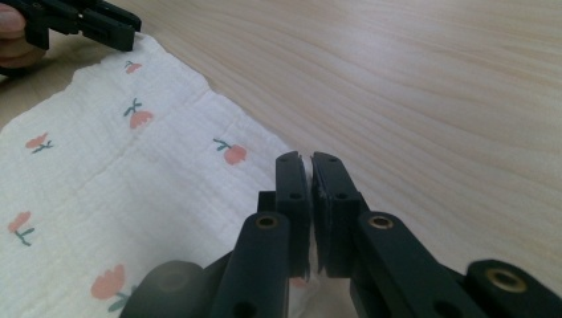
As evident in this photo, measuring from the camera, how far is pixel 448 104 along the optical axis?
15.2 centimetres

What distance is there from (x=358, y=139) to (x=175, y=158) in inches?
4.23

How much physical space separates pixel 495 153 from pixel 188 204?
151 mm

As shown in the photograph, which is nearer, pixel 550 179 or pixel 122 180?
pixel 550 179

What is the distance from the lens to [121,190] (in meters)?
0.169

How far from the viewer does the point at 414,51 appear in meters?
0.182

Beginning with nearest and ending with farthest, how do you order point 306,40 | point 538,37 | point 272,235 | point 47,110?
point 272,235 → point 538,37 → point 306,40 → point 47,110

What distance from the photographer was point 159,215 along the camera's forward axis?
15.3cm

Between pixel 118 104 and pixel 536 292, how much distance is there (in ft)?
0.817

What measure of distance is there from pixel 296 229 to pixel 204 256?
0.190 feet

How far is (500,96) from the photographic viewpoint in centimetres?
14.8

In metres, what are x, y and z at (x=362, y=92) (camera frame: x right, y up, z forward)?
(0.049, 0.040, 0.172)

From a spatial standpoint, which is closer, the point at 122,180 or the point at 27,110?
the point at 122,180

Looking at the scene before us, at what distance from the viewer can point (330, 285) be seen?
0.324 ft

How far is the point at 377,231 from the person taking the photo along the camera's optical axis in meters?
0.065

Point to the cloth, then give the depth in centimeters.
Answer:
(133,179), 17.2 centimeters

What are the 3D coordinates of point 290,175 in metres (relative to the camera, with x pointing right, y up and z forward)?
(0.003, -0.005, 0.089)

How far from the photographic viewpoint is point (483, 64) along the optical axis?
163mm
